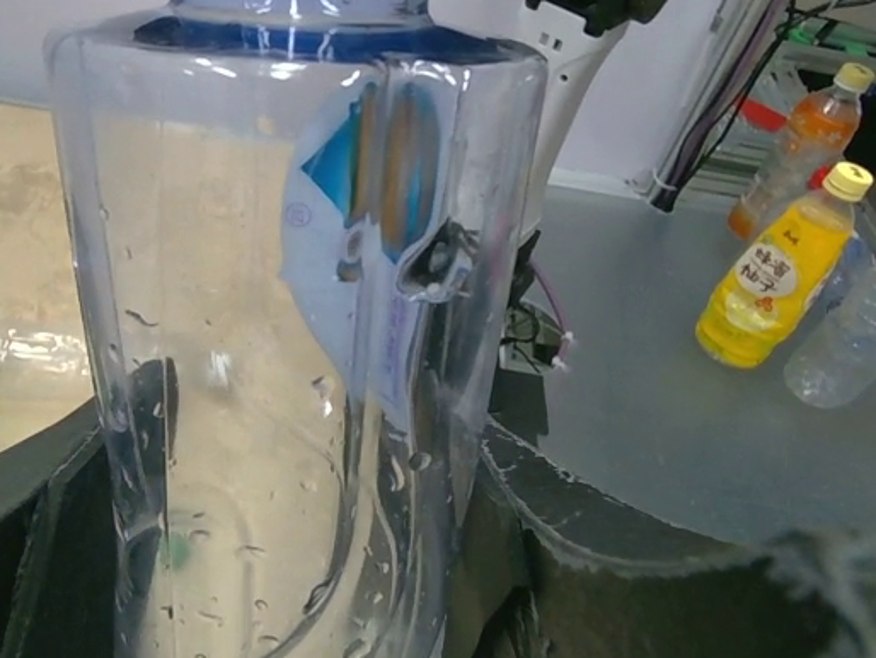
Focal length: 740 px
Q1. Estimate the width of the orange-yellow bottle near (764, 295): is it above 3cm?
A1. Yes

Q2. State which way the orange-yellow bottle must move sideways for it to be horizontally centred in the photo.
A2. left

